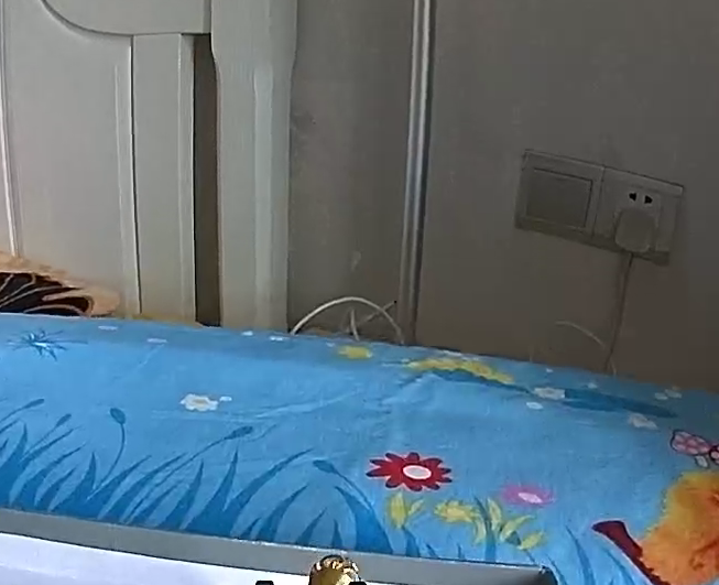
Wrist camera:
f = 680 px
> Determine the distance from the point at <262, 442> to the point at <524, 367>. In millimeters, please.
About 195 millimeters, straight-line.
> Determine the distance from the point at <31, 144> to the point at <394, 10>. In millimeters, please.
About 530 millimeters, straight-line.
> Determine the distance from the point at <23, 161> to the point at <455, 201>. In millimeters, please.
About 604 millimeters, straight-line.
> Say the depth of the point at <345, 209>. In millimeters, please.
Estimated at 803 millimeters.
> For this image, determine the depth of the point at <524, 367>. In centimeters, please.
Estimated at 45.0 centimeters.
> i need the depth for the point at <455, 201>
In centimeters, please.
Approximately 75.6 centimeters.
